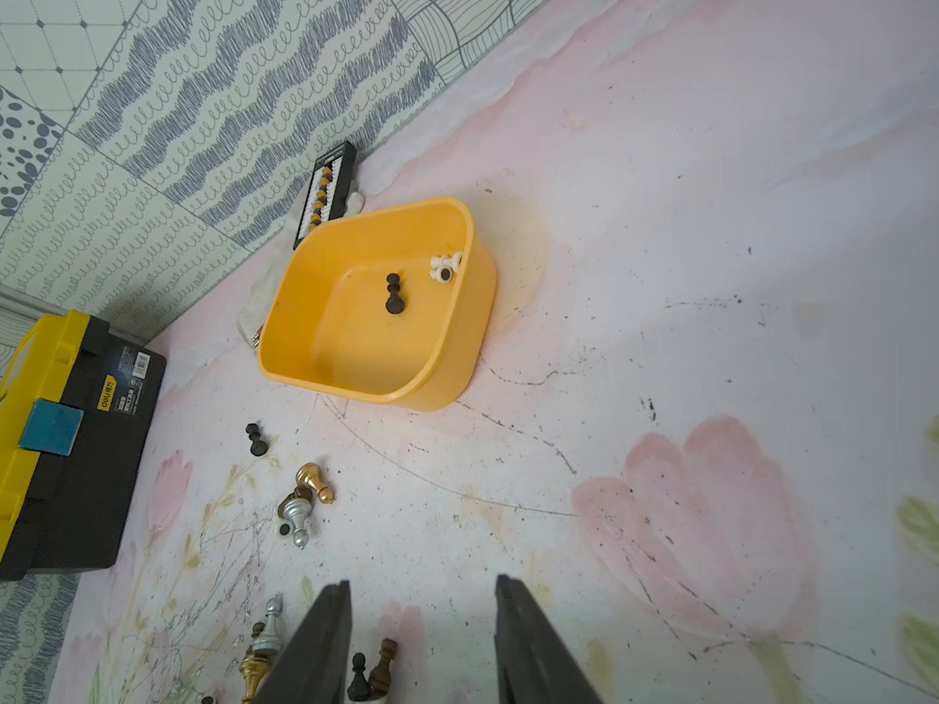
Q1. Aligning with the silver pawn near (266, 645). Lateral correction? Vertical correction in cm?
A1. Left 12.6 centimeters, then down 26.4 centimeters.

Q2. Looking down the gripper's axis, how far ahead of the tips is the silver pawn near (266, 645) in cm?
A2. ~15.2 centimeters.

